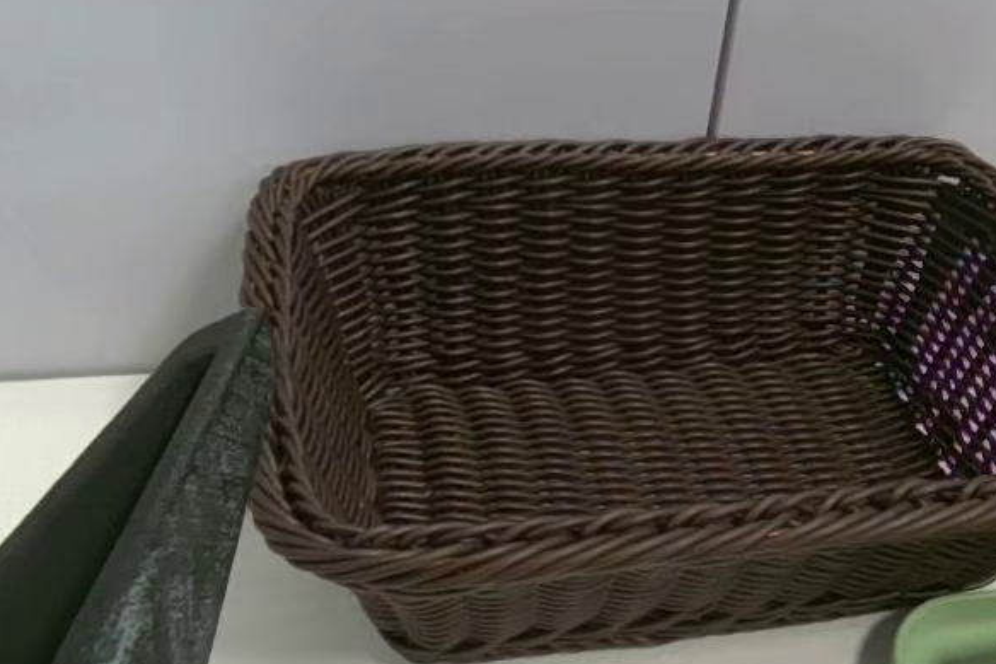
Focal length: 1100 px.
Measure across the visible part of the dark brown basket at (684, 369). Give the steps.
Real size ≈ 18.9 cm
Edge pixels: (676, 142), (699, 633)
Size in pixels = sqrt((699 - 676)^2 + (633 - 142)^2) = 492 px
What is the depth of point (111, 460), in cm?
9.2
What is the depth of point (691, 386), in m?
0.474
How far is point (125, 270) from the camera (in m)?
0.438
